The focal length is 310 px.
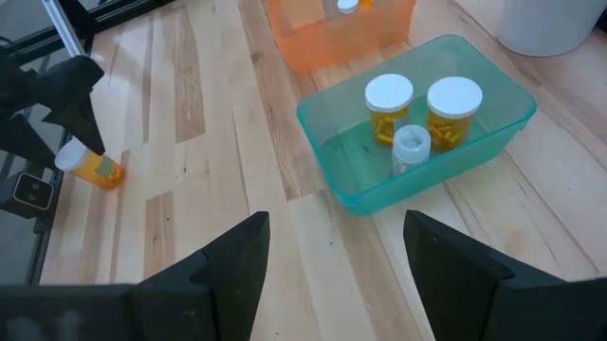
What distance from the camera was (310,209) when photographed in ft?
1.08

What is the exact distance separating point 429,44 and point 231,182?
26.6 centimetres

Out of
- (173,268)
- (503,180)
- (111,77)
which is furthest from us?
(111,77)

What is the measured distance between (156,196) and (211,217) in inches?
3.63

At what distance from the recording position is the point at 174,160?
41.4 centimetres

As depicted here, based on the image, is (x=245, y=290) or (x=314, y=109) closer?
(x=245, y=290)

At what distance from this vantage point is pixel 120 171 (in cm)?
42.0

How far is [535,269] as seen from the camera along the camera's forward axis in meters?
0.06

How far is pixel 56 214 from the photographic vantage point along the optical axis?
417mm

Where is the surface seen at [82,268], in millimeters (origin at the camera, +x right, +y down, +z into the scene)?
(-266, 113, 362)

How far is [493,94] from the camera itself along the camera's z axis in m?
0.29

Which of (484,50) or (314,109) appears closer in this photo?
(314,109)

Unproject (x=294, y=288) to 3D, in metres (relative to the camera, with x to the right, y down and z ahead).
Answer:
(-0.011, 0.109, 0.291)

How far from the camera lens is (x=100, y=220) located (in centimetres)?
39.4

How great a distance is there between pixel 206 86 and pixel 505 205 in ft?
1.40

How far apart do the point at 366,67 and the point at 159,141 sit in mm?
310

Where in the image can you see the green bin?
[416,123]

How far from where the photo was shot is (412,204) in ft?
0.99
